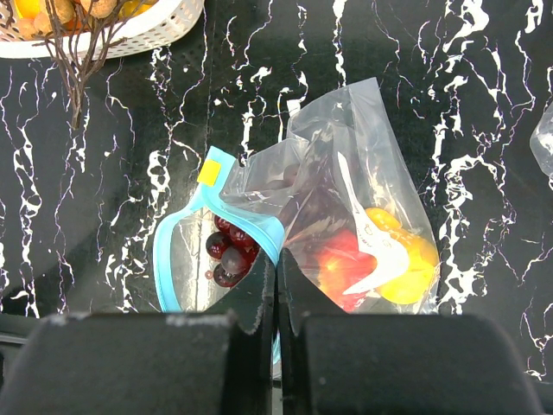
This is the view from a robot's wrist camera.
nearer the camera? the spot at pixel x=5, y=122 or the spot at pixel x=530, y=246 spot at pixel x=530, y=246
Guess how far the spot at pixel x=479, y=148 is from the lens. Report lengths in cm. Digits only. 32
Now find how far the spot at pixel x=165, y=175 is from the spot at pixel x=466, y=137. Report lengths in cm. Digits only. 31
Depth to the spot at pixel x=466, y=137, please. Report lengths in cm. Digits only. 32
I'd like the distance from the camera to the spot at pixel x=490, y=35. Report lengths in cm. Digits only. 32
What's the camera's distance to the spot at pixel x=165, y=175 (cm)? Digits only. 36
